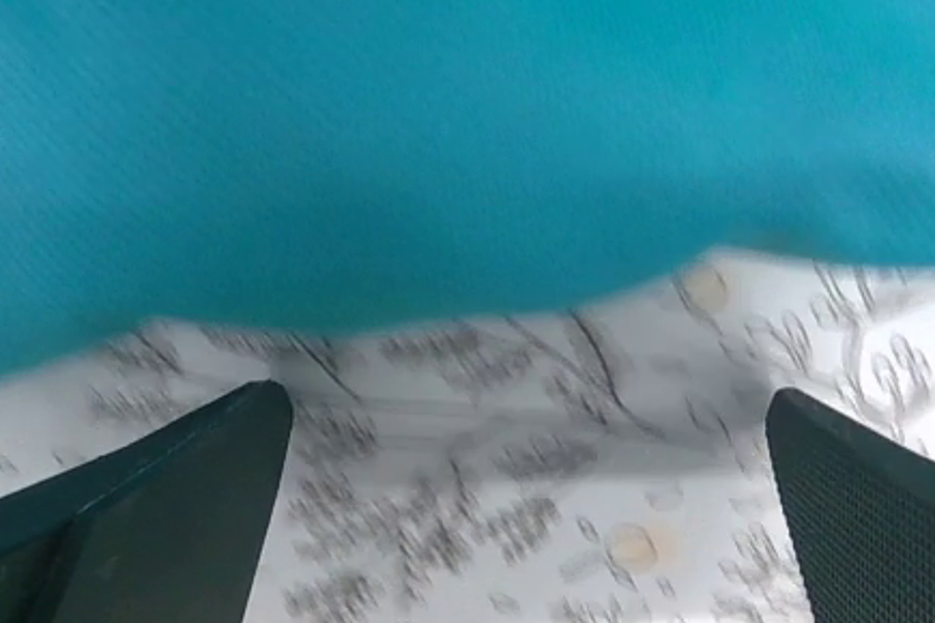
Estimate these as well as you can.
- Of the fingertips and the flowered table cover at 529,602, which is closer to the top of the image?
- The fingertips are nearer the top of the image than the flowered table cover at 529,602.
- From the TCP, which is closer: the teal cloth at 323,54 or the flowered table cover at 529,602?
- Pretty sure it's the flowered table cover.
